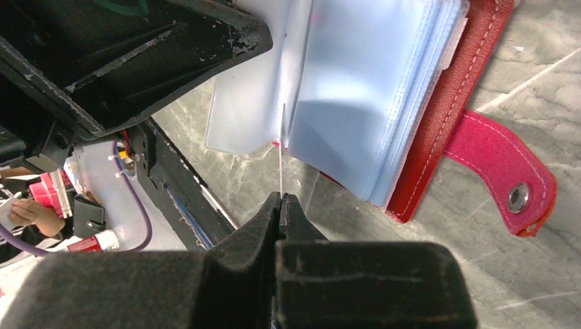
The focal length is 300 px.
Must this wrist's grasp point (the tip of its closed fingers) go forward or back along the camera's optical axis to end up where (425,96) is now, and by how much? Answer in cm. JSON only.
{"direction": "back", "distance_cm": 3.0}

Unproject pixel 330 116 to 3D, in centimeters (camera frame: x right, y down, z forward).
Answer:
(1.8, -2.3, 15.1)

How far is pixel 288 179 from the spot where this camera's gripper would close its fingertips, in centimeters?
5.9

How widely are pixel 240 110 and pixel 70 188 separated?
1330mm

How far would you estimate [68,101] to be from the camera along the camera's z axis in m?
0.105

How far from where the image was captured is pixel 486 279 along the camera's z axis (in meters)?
0.132

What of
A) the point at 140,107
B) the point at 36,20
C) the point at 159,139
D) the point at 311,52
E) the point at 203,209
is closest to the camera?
the point at 36,20

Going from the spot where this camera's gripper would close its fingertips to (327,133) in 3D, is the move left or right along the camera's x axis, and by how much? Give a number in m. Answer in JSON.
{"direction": "right", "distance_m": 0.022}

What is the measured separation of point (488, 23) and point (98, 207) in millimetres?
794

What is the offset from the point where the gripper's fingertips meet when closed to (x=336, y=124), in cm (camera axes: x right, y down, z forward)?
(2.6, -3.8, 0.0)

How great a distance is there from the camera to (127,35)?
0.355 feet

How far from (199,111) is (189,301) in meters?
0.257

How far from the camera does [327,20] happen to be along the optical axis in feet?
0.447

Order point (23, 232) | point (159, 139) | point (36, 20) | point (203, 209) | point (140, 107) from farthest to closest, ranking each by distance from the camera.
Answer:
point (23, 232) > point (159, 139) > point (203, 209) > point (140, 107) > point (36, 20)

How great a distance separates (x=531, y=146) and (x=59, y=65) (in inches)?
6.75

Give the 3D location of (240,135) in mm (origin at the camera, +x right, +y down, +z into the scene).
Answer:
(-34, -17, 183)

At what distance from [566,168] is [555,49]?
4.1 centimetres

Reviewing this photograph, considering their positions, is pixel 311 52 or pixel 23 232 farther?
pixel 23 232

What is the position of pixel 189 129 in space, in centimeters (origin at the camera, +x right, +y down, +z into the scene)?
(-10.5, -3.3, 29.2)

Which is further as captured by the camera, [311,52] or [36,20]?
[311,52]

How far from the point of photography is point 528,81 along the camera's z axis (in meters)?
0.104

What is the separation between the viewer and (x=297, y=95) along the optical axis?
0.163m

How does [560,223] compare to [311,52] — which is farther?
[311,52]

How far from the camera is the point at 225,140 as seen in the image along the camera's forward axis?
0.185 m

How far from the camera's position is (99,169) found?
0.615m

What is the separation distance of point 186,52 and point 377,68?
0.079 m

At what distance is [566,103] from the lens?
0.098 m
